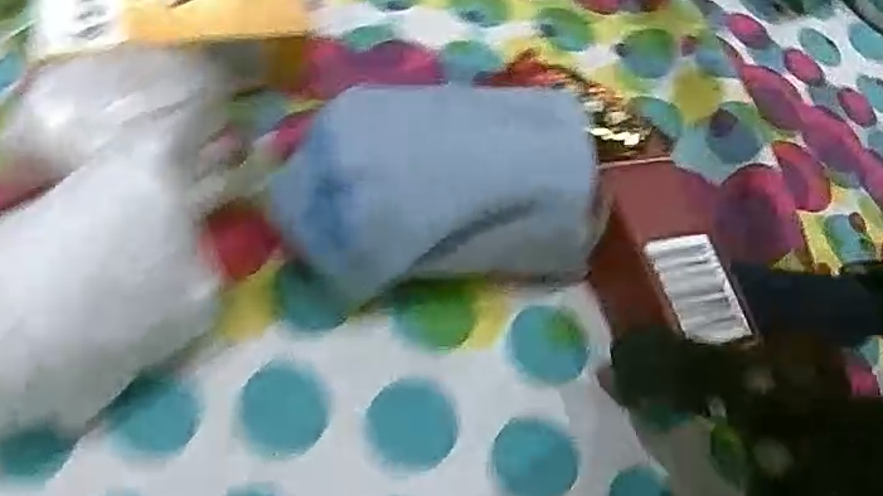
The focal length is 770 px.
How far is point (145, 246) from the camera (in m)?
0.160
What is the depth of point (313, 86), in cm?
24.8
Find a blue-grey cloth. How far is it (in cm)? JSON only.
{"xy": [406, 181], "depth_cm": 18.3}
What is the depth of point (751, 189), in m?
0.225
